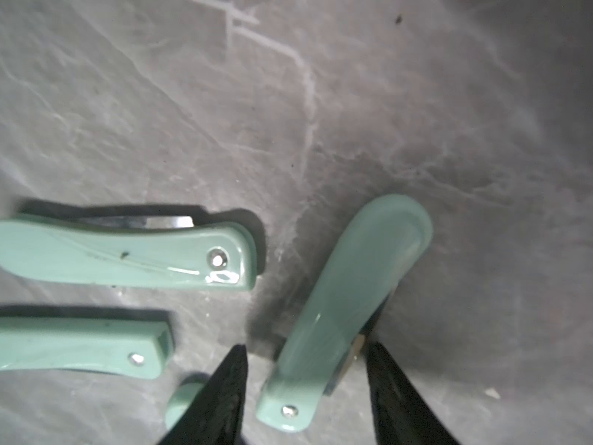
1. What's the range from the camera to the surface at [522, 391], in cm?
About 9.5 centimeters
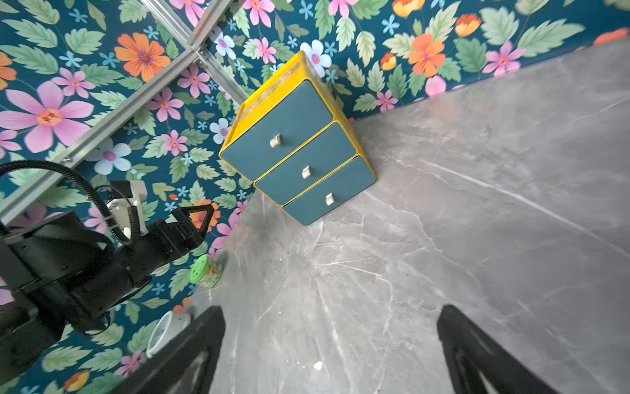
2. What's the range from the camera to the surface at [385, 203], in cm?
About 39.9 centimeters
